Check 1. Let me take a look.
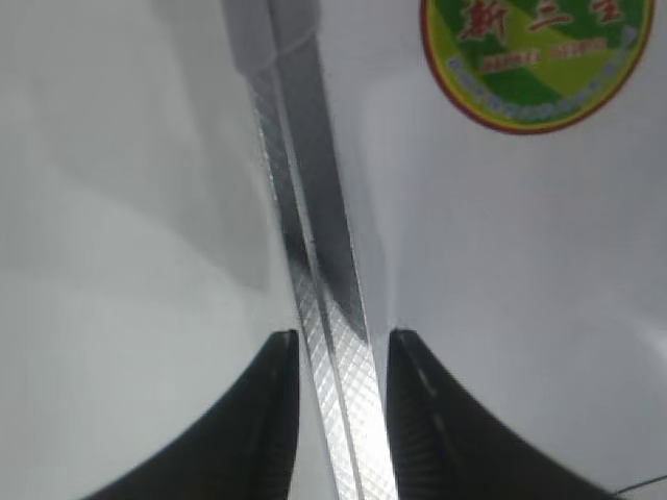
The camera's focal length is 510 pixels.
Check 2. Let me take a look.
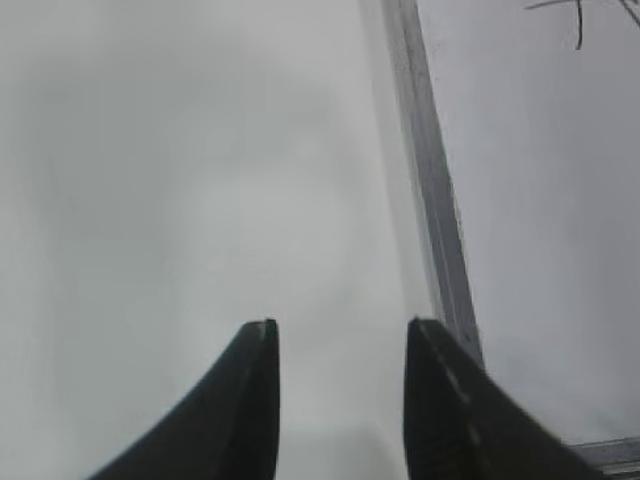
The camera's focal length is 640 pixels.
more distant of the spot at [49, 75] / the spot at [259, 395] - the spot at [49, 75]
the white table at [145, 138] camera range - 0.400 m
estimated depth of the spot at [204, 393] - 0.091 m
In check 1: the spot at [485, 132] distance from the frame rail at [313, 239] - 0.049 m
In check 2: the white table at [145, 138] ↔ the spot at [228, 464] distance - 0.351 m
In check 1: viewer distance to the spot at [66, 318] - 0.128 m
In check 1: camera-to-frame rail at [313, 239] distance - 0.128 m
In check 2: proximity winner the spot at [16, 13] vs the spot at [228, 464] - the spot at [228, 464]
